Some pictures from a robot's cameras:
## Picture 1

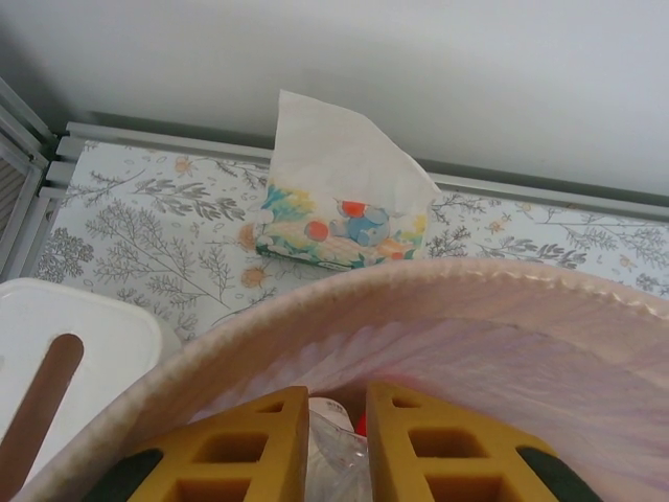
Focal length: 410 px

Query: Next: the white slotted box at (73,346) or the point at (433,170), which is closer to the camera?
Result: white slotted box at (73,346)
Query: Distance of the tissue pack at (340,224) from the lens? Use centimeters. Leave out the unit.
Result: 33.9
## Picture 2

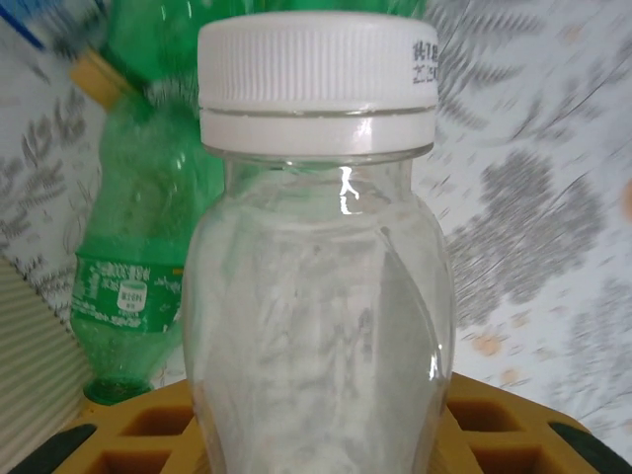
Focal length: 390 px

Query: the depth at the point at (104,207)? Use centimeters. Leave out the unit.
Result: 17.2
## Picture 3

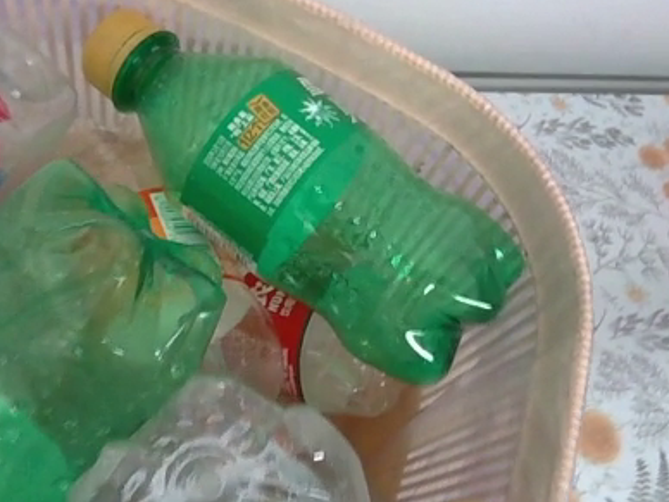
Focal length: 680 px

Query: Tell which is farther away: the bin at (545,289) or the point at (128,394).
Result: bin at (545,289)
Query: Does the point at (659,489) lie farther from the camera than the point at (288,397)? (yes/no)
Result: yes
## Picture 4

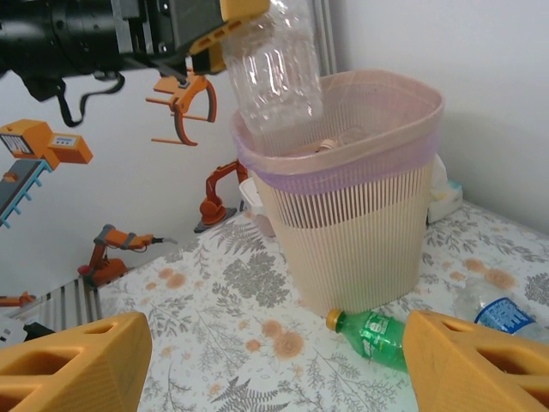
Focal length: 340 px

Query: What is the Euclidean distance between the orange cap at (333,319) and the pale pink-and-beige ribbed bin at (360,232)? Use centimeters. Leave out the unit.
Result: 14.6
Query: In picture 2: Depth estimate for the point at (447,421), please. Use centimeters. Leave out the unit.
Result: 6.4
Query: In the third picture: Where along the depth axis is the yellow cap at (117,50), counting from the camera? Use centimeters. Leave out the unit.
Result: 22.8
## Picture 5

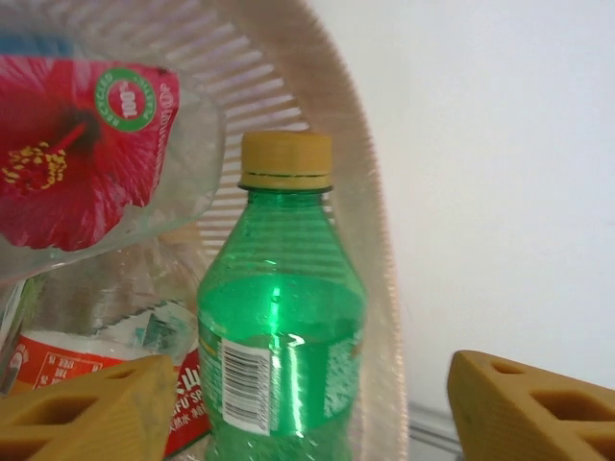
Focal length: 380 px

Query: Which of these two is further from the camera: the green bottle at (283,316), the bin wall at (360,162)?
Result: bin wall
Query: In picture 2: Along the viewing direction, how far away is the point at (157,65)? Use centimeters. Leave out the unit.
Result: 18.3
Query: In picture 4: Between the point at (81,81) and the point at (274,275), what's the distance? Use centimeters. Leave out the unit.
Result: 50.5
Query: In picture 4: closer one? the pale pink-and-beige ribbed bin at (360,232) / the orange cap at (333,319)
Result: pale pink-and-beige ribbed bin
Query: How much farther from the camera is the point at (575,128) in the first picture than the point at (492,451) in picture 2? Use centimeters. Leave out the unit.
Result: 32.2
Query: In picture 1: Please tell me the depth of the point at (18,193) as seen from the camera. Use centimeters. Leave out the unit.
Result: 42.2
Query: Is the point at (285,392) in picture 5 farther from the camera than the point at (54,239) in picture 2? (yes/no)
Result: no
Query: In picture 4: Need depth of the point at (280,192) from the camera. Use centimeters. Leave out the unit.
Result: 39.1
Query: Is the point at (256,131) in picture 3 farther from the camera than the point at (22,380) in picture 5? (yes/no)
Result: yes
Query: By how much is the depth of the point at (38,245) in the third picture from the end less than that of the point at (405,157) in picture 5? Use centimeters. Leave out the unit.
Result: 28.2
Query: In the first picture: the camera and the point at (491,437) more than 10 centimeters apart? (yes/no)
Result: no
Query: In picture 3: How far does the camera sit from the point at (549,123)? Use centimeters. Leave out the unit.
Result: 66.0
